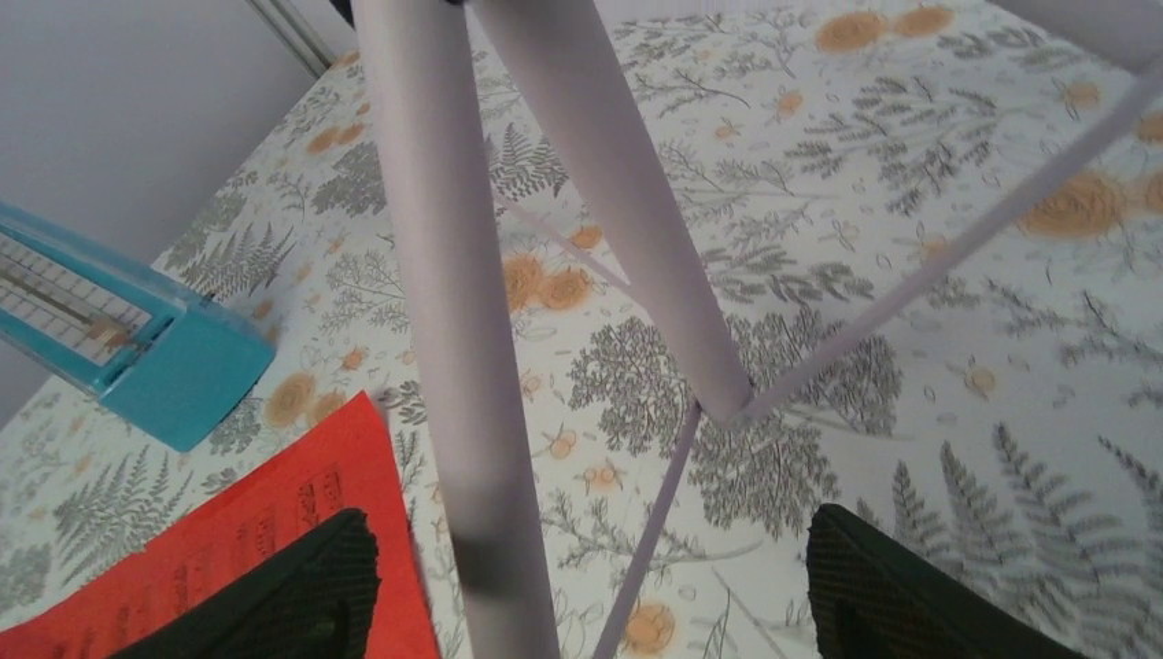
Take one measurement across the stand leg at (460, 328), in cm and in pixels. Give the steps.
Physical size ≈ 1.3 cm
Edges: (413, 335), (509, 321)
Size in pixels = √((509 - 413)² + (335 - 321)²) = 97 px
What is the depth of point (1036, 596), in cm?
18.7
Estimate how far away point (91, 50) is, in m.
0.579
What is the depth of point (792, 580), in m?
0.218
